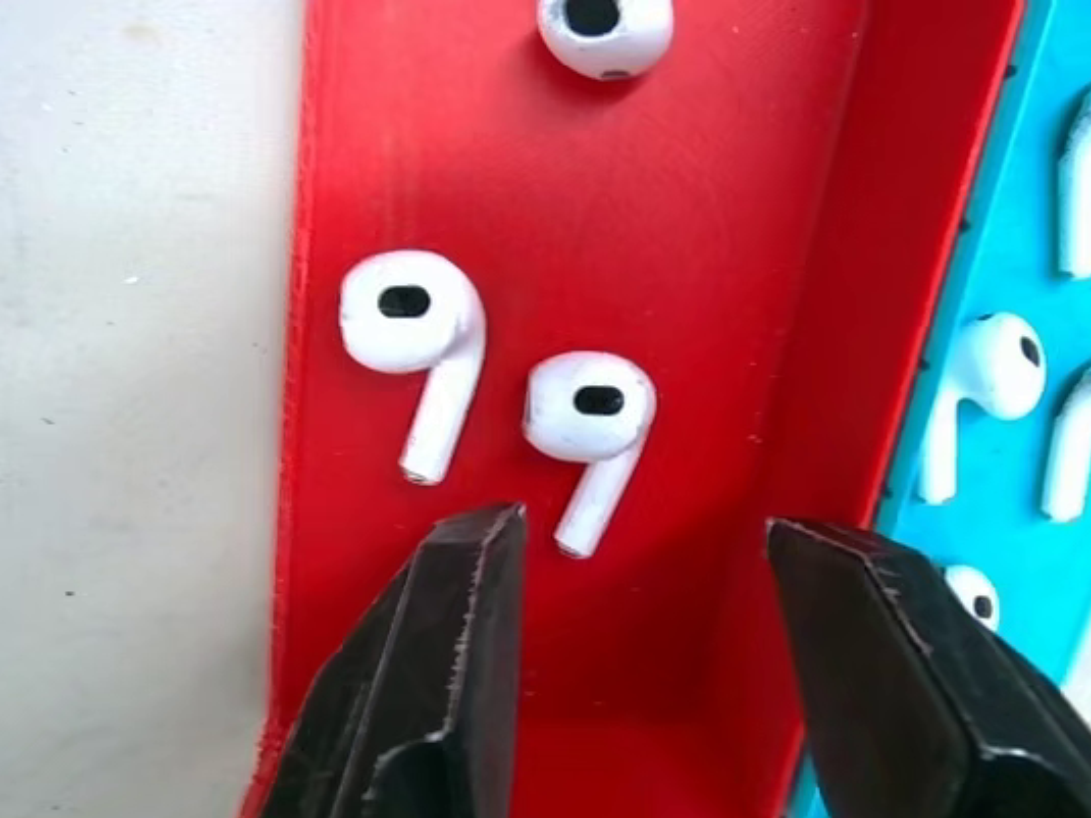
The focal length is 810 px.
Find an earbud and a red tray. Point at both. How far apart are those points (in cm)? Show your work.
Earbud: at (586, 431), depth ≈ 10.9 cm
Red tray: at (361, 123), depth ≈ 9.9 cm
Difference across the image ≈ 4.6 cm
Depth difference = 10.9 − 9.9 = 1.0 cm
Straight-line distance = √(difference across the image² + depth difference²) = √(4.6² + 1.0²) = 4.7 cm
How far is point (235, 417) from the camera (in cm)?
11.0
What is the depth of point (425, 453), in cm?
10.7
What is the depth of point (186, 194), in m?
0.10
